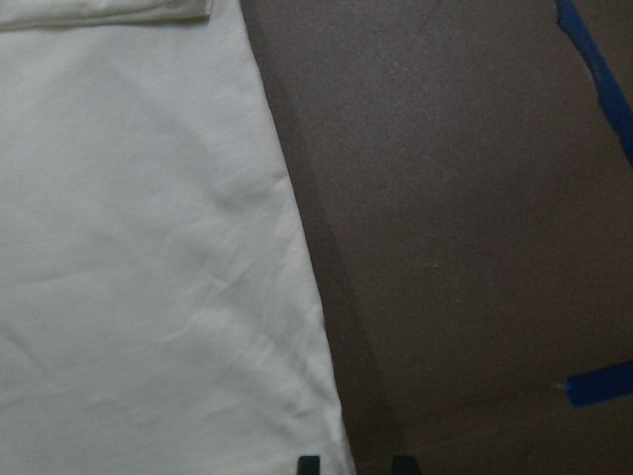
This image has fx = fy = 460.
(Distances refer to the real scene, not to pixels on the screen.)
The direct distance between the point at <20, 368> and the point at <33, 182> works out to 0.086 meters.
The direct distance between the point at <369, 31> and the point at <207, 224> works out to 0.115 meters.
The direct distance between the point at <413, 440> and the point at <282, 120> works out to 0.141 meters.
In camera coordinates, the point at <207, 224> has a depth of 0.195 meters.
The distance from the camera to the point at <33, 182> is 0.217 meters.
For the point at <413, 440> versus the point at <282, 120>, closer to the camera is the point at <413, 440>.
